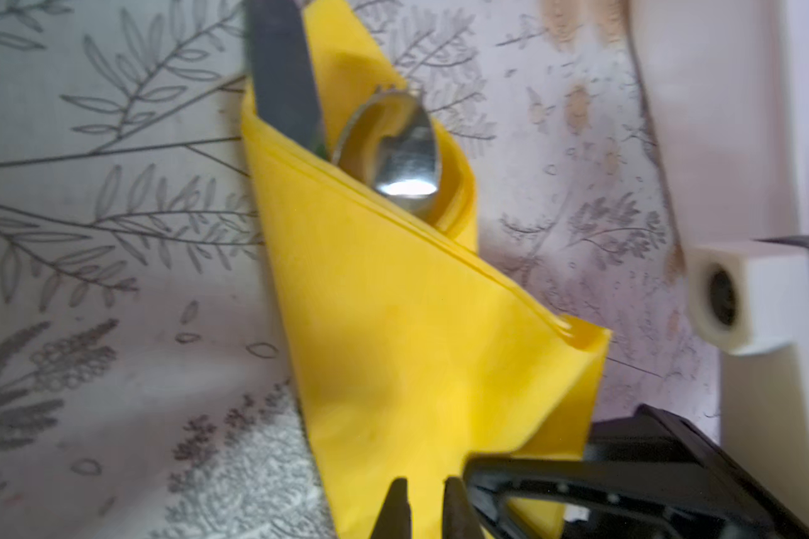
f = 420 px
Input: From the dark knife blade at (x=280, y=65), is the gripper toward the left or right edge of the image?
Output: Right
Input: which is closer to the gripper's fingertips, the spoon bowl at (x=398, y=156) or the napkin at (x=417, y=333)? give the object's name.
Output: The napkin
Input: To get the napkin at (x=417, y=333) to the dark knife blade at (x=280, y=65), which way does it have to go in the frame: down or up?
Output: Up
